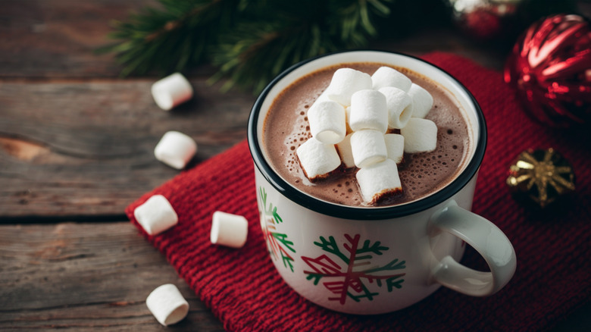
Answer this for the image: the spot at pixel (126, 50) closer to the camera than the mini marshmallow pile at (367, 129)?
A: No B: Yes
A

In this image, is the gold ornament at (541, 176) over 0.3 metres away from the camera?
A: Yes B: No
A

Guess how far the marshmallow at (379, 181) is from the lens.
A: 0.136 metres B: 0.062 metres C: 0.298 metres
C

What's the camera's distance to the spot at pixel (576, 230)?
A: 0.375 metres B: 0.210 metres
A

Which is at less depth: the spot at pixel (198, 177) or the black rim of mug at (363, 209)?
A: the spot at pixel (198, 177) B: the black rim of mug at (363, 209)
B

